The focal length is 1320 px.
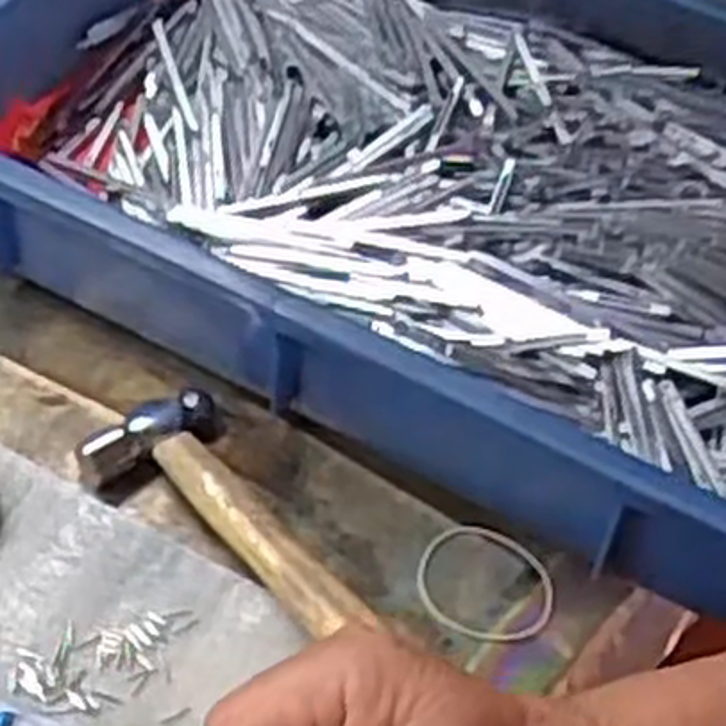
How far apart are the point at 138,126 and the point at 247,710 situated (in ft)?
1.308

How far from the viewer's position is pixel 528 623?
0.506 m

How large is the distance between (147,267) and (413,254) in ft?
0.389

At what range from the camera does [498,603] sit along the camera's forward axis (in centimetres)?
50.7

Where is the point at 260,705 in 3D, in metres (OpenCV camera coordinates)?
(-0.025, 0.082, 0.310)

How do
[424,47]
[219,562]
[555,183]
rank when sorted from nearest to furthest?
[219,562]
[555,183]
[424,47]

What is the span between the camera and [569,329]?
541 mm

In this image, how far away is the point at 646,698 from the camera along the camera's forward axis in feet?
1.117

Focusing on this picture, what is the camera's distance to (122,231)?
520mm

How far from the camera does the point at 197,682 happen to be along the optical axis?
1.560 ft

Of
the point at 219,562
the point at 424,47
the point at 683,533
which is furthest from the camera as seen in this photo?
the point at 424,47

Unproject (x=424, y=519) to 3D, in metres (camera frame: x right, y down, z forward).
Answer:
(0.025, 0.063, 0.531)

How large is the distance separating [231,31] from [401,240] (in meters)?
0.176

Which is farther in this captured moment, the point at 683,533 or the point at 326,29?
the point at 326,29

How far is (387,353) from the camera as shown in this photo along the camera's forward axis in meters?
0.491

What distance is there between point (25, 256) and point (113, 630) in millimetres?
177

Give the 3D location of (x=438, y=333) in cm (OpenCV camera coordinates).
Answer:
(3.0, -1.1, 54.8)

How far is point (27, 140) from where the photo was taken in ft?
2.122

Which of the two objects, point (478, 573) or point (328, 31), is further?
point (328, 31)

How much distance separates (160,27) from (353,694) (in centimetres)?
45.5

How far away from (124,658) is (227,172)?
25.2 centimetres

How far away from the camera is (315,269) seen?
22.57 inches

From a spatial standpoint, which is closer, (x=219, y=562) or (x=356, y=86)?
(x=219, y=562)
